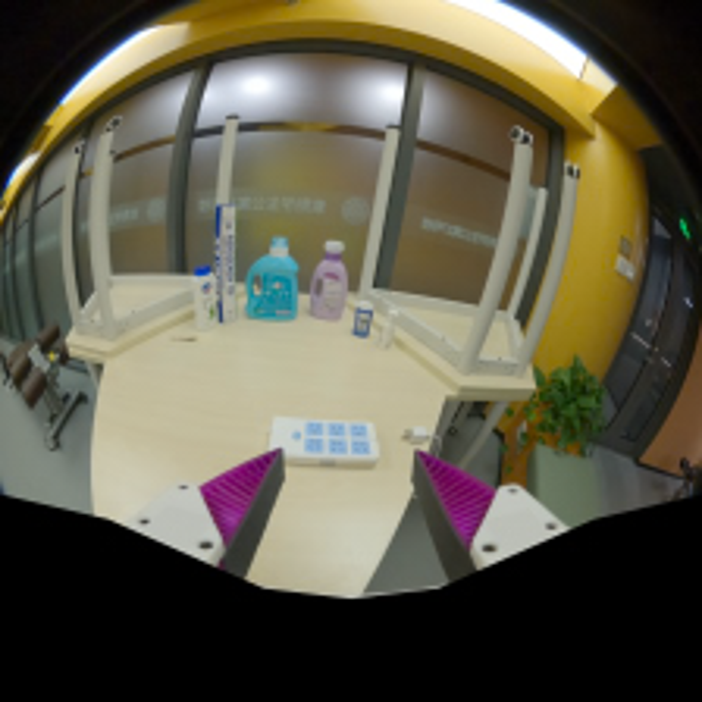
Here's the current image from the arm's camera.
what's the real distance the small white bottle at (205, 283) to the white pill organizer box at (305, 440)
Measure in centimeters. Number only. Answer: 56.4
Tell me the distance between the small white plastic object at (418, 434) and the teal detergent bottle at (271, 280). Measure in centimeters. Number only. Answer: 63.6
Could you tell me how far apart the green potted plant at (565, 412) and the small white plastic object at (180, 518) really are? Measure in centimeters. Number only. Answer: 130.8
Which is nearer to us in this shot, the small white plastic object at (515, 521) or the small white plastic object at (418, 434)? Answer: small white plastic object at (515, 521)
